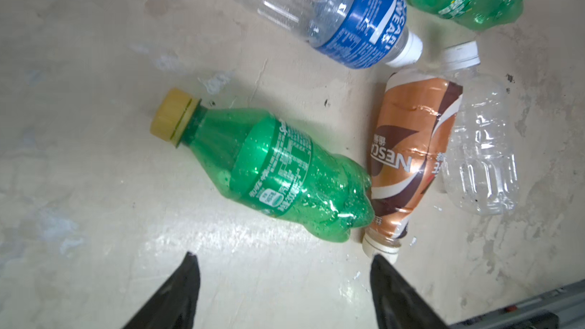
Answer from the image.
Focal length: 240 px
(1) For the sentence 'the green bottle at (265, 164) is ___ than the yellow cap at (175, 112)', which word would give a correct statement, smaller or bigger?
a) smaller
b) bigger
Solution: b)
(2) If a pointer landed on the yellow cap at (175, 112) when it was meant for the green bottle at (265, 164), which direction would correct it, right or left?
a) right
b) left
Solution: a)
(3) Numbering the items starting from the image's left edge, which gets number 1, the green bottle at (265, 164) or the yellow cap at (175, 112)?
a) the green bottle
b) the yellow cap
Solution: b)
